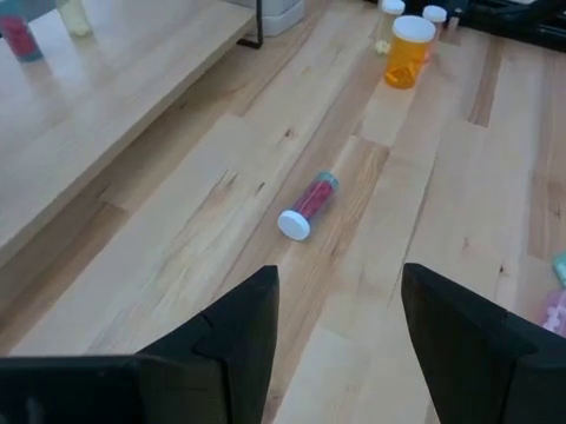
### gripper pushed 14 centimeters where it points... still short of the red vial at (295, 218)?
Yes

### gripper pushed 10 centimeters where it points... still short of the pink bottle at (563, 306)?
Yes

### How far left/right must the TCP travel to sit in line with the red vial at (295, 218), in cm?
Left: 1.9 centimeters

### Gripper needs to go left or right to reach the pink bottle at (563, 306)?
Right

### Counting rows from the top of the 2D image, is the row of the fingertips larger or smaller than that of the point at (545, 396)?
Smaller

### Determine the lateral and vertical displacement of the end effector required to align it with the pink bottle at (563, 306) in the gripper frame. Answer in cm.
Right: 18.1 centimeters, down: 10.5 centimeters

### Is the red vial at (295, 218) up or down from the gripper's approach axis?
Down

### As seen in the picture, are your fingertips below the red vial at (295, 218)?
Yes

